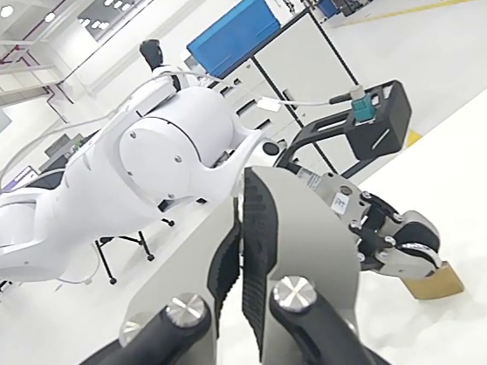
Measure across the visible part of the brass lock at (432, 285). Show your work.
True size ~ 4.2 cm
Opposite edges: (412, 296), (456, 274)
Size in pixels = sqrt((456 - 412)**2 + (296 - 274)**2) = 49 px
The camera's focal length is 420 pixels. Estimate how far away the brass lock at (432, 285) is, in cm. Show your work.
Distance from the camera = focal length * true size / size in pixels = 420 * 4.2 / 49 = 36.0 cm
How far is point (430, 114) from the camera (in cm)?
215.4
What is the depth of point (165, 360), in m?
0.08
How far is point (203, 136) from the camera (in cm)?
36.2
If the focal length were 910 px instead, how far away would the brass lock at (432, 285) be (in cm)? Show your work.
Distance from the camera = focal length * true size / size in pixels = 910 * 4.2 / 49 = 78.0 cm
